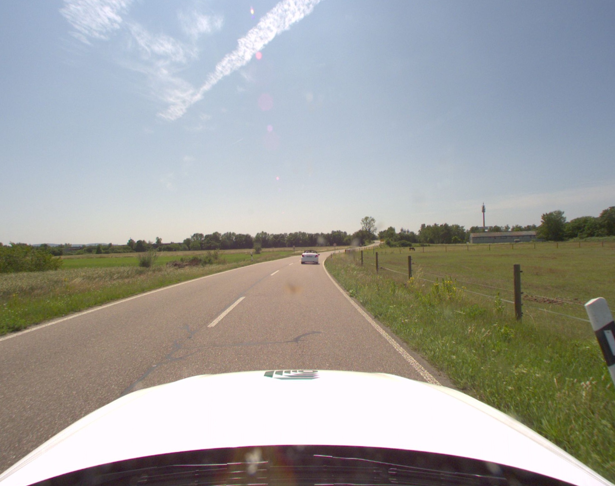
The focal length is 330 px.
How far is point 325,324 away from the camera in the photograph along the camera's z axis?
255 inches

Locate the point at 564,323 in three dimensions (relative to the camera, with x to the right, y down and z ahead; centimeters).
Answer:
(656, 205, 890)

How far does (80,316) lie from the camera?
702 centimetres

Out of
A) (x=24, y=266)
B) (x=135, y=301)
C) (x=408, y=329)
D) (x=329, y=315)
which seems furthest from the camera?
(x=24, y=266)

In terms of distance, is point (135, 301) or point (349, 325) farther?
point (135, 301)

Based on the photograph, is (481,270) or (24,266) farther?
(24,266)

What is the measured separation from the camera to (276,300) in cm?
933

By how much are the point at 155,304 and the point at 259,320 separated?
359 cm

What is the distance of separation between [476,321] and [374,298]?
218 centimetres

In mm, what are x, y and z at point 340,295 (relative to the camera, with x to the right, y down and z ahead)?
(980, 1637, 10391)

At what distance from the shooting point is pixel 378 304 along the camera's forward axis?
7.76m

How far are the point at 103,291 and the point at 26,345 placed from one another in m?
5.45

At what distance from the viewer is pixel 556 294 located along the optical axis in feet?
49.7

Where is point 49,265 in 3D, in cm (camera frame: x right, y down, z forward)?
(-2719, 235, 3274)

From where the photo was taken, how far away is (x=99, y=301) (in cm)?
853

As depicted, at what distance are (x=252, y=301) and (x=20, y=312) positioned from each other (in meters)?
5.25

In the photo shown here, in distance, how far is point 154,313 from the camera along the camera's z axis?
289 inches

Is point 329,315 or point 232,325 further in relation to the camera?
point 329,315

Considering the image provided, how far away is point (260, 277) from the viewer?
16.7 m

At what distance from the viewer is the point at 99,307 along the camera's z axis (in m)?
7.94

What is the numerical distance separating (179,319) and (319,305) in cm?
352

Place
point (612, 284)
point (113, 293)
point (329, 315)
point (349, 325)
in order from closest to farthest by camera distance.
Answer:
point (349, 325) → point (329, 315) → point (113, 293) → point (612, 284)

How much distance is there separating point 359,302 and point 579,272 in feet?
80.2
